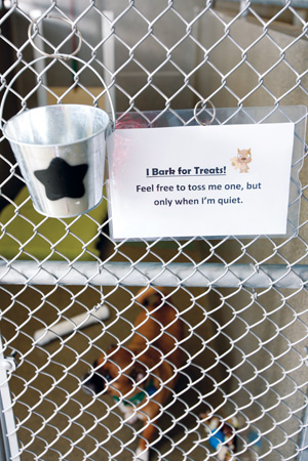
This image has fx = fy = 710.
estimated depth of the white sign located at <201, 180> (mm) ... 928
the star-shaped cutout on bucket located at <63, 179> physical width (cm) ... 5
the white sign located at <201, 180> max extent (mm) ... 235
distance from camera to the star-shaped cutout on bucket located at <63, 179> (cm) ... 81
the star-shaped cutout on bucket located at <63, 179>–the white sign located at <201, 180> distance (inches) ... 8
